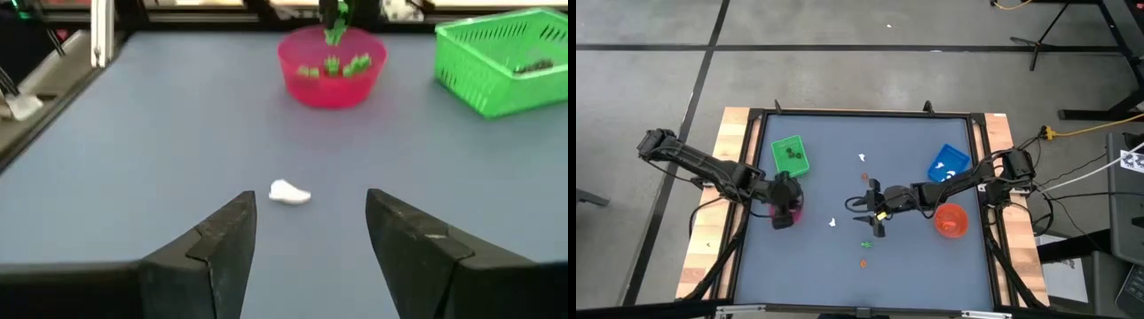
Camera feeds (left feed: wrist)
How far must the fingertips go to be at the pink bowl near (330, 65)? 27.6 centimetres
